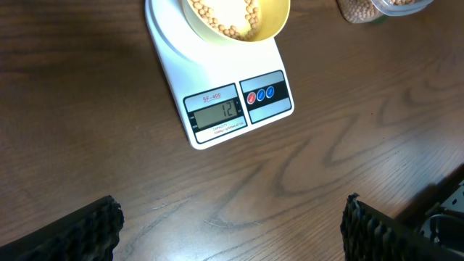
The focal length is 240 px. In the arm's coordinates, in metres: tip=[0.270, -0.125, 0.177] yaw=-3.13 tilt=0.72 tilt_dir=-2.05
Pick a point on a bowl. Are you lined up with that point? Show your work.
Bowl: at (205, 31)
Going straight down, the gripper lands at: (169, 184)
Error right in the picture ≈ 0.016 m
Error up in the picture ≈ 0.148 m
Picture right, in the arm's axes = (cos(yaw), sin(yaw)) = (cos(-3.13), sin(-3.13)) = (-1.000, -0.012)
Picture up, in the arm's axes = (-sin(yaw), cos(yaw)) = (0.012, -1.000)
Move = error right · picture right + error up · picture up = 0.016 · (-1.000, -0.012) + 0.148 · (0.012, -1.000) = (-0.014, -0.148) m
Target = tip + move = (0.270, -0.125) + (-0.014, -0.148) = (0.256, -0.273) m
Distance to move = √((-0.014)² + (-0.148)²) = 0.149 m
Lined up (within 0.02 m)? 0.149 ≥ 0.02, so no
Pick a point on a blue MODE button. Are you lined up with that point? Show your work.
Blue MODE button: at (270, 91)
Going straight down, the gripper lands at: (169, 184)
Error right in the picture ≈ 0.118 m
Error up in the picture ≈ 0.119 m
Picture right, in the arm's axes = (cos(yaw), sin(yaw)) = (cos(-3.13), sin(-3.13)) = (-1.000, -0.012)
Picture up, in the arm's axes = (-sin(yaw), cos(yaw)) = (0.012, -1.000)
Move = error right · picture right + error up · picture up = 0.118 · (-1.000, -0.012) + 0.119 · (0.012, -1.000) = (-0.117, -0.120) m
Target = tip + move = (0.270, -0.125) + (-0.117, -0.120) = (0.153, -0.245) m
Distance to move = √((-0.117)² + (-0.120)²) = 0.168 m
Lined up (within 0.02 m)? 0.168 ≥ 0.02, so no
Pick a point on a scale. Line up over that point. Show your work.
Scale: at (228, 80)
Going straight down, the gripper lands at: (169, 184)
Error right in the picture ≈ 0.058 m
Error up in the picture ≈ 0.122 m
Picture right, in the arm's axes = (cos(yaw), sin(yaw)) = (cos(-3.13), sin(-3.13)) = (-1.000, -0.012)
Picture up, in the arm's axes = (-sin(yaw), cos(yaw)) = (0.012, -1.000)
Move = error right · picture right + error up · picture up = 0.058 · (-1.000, -0.012) + 0.122 · (0.012, -1.000) = (-0.057, -0.123) m
Target = tip + move = (0.270, -0.125) + (-0.057, -0.123) = (0.213, -0.248) m
Distance to move = √((-0.057)² + (-0.123)²) = 0.136 m
Already lined up (within 0.02 m)? 0.136 ≥ 0.02, so no
